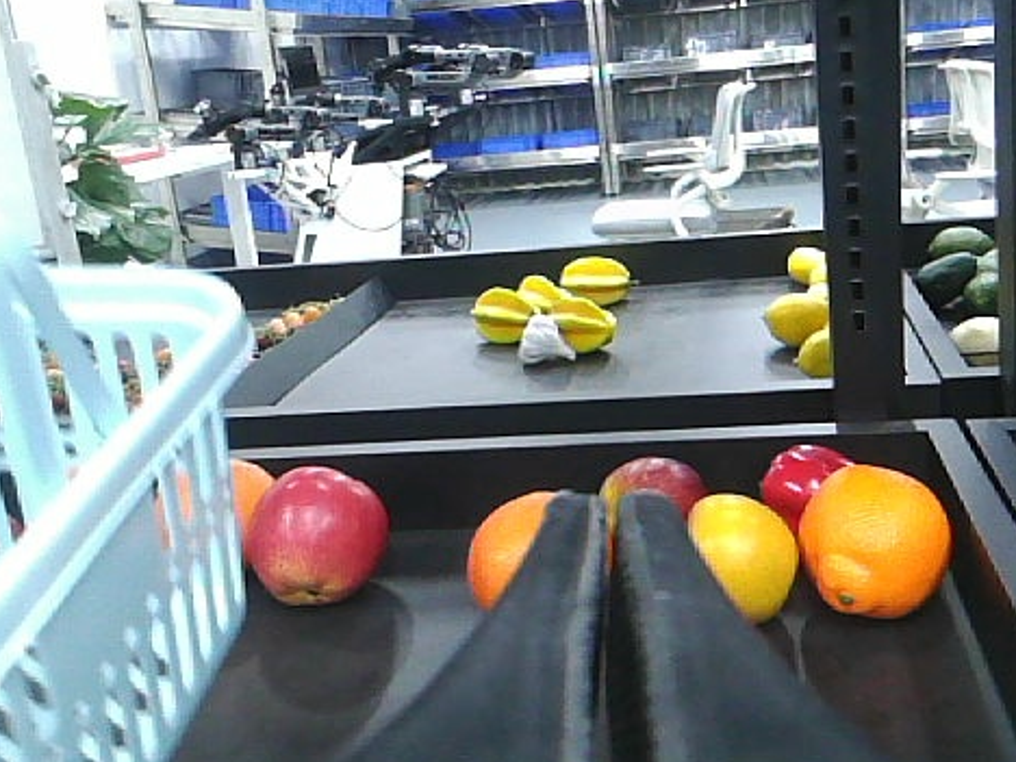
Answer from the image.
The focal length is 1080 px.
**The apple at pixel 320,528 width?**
0.091 m

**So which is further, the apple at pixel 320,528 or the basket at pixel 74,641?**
The apple

